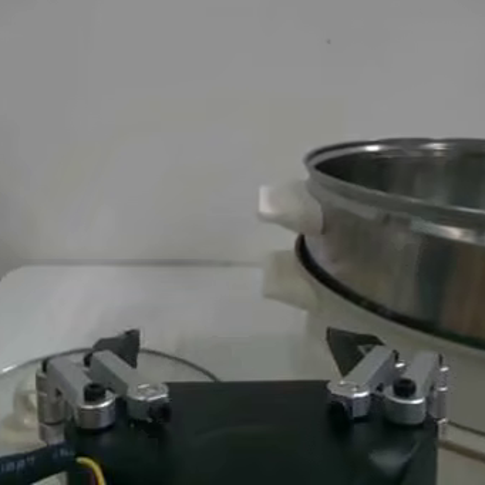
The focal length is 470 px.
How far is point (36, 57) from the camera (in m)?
0.643
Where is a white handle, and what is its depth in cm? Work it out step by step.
Pixel: (286, 205)
Edges: (258, 208), (320, 208)
Span in the image = 320 - 258 = 62 px
True span: about 4.4 cm
Distance from the camera = focal length * true span / span in the image = 470 * 4.4 / 62 = 33.4 cm
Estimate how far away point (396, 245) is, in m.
0.261
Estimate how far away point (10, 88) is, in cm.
65.7
